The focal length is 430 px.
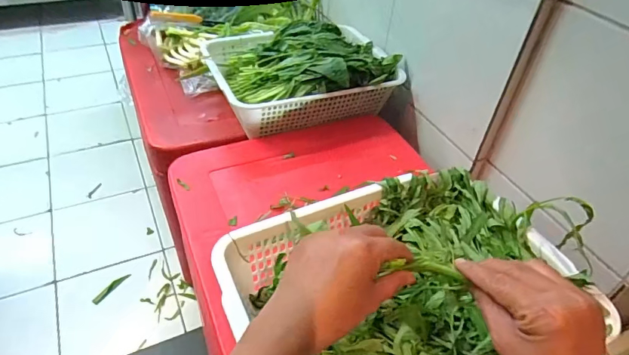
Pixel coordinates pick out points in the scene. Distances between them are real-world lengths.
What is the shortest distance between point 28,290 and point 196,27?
3.026ft

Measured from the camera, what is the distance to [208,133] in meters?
0.95

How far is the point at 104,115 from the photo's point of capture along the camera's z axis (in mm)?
2040

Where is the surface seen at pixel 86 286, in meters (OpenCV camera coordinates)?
(-0.690, 0.330, 1.295)

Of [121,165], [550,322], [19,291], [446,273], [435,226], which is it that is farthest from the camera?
[121,165]

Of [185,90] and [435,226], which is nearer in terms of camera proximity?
[435,226]

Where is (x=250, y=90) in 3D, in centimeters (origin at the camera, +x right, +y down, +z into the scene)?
(-13.6, -18.4, 90.3)

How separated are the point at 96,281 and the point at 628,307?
54.12 inches

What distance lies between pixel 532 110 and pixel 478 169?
0.15 metres

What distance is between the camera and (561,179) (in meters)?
0.71

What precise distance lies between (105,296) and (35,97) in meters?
1.41

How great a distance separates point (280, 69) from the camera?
0.90 metres

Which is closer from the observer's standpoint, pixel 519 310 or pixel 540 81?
pixel 519 310

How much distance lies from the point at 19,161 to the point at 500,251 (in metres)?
1.87

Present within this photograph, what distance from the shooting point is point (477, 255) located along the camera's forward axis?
0.55 m

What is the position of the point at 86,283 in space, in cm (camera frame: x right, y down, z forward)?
(-69.5, 32.3, 130.4)

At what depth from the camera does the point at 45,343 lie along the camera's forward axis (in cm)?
116.3

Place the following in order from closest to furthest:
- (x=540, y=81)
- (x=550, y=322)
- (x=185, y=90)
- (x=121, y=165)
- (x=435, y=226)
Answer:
(x=550, y=322) < (x=435, y=226) < (x=540, y=81) < (x=185, y=90) < (x=121, y=165)

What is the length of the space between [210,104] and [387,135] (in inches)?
16.77

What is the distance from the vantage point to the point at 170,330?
121.9 cm

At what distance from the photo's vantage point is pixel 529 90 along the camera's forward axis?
28.22 inches

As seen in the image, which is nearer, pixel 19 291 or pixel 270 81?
pixel 270 81

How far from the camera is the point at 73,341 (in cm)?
117.3
